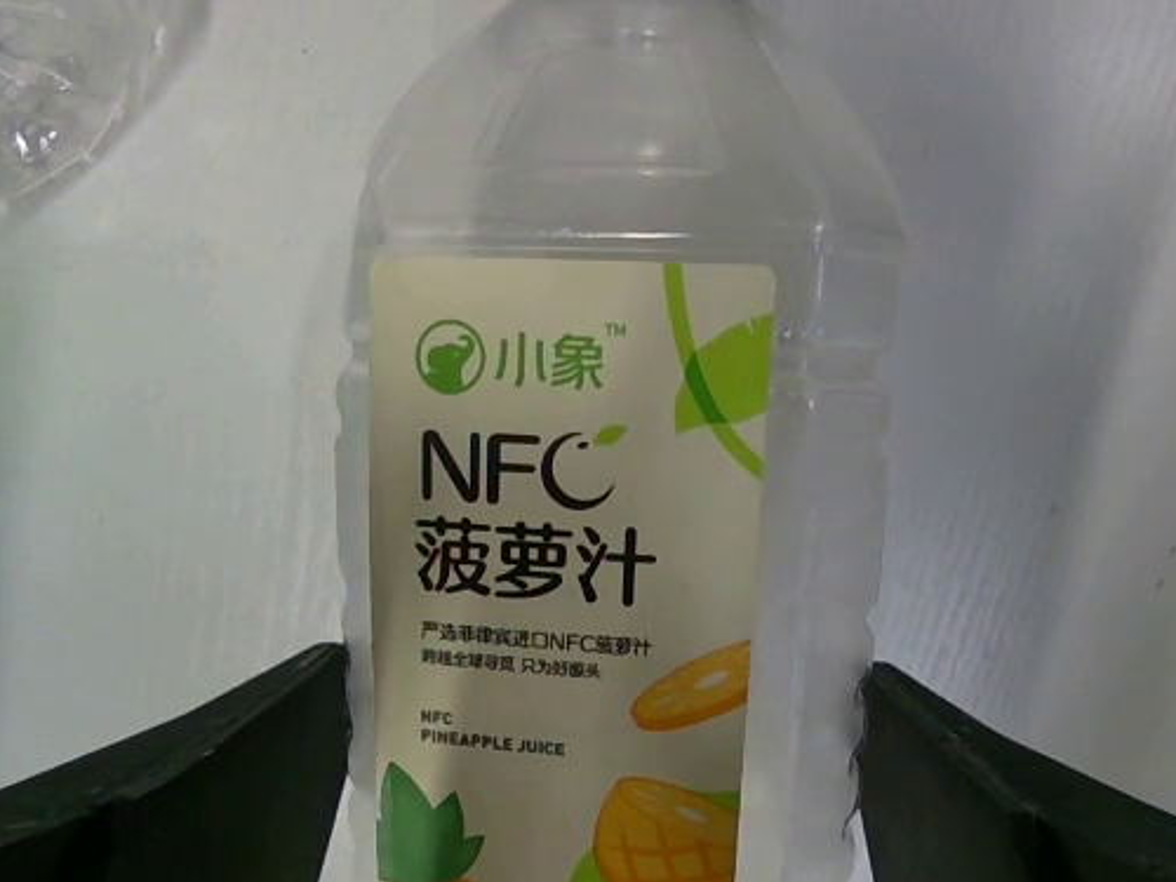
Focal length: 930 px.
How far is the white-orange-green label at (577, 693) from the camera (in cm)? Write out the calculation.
True span ≈ 5.1 cm
Endpoints: (375, 693), (746, 693)
Apparent span = 746 - 375 = 371 px
Distance = focal length × true span / apparent span = 930 × 5.1 / 371 = 12.8 cm
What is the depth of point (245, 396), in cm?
19.8
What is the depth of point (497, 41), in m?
0.179
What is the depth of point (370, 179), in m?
0.186
